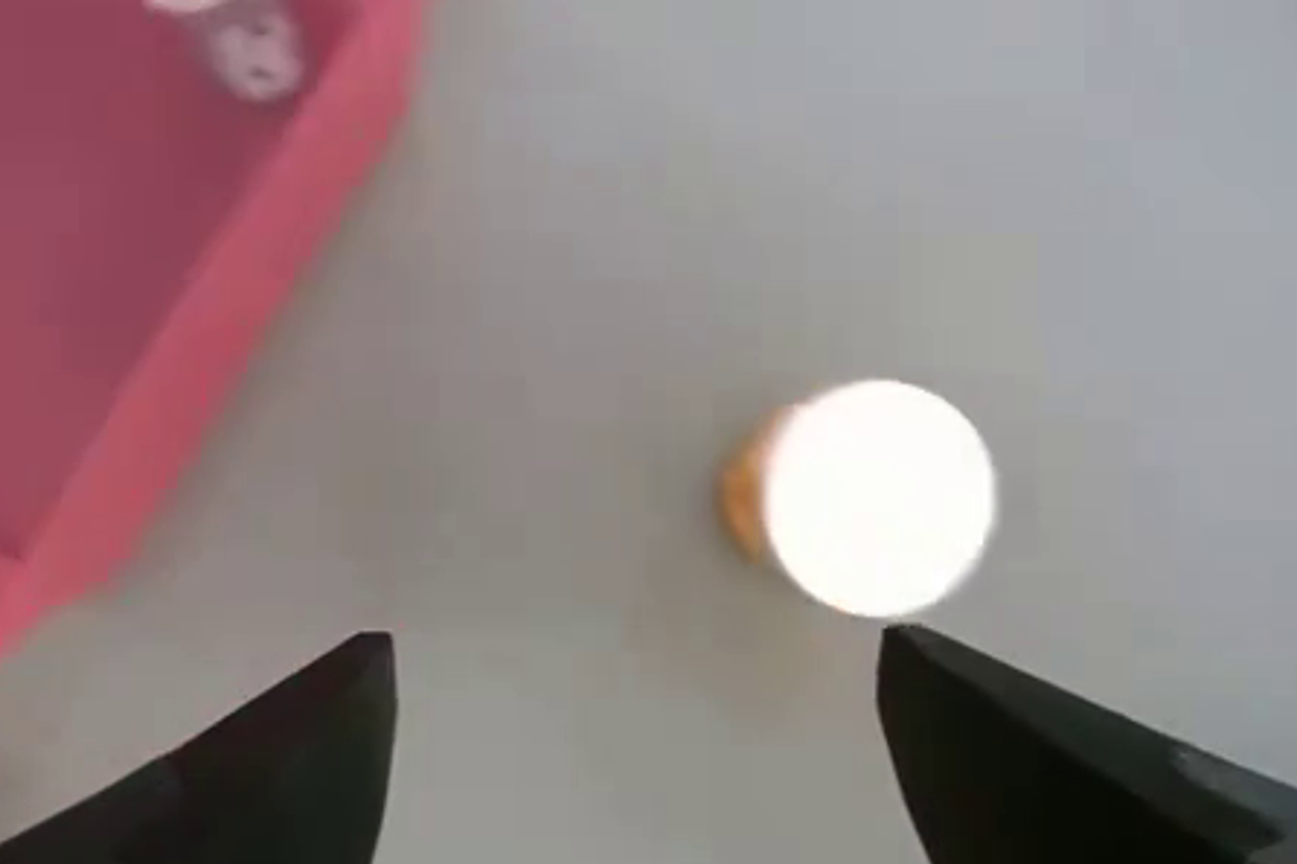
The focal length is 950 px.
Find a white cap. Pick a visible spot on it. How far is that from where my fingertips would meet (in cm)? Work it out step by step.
Where the fingertips would meet: pixel (658, 675), depth ≈ 10.9 cm
White cap: pixel (879, 498), depth ≈ 18.6 cm
Forward = object depth - fingertip depth = 18.6 - 10.9 = 7.7 cm
Right of the fingertips ≈ 5.1 cm
Down from the fingertips ≈ -2.2 cm
Straight-line distance = sqrt(forward^2 + right^2 + down^2) = sqrt(7.7^2 + 5.1^2 + (-2.2)^2) = 9.5 cm
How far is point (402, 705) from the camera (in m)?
0.251
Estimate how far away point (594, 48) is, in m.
0.245
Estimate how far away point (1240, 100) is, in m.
0.245
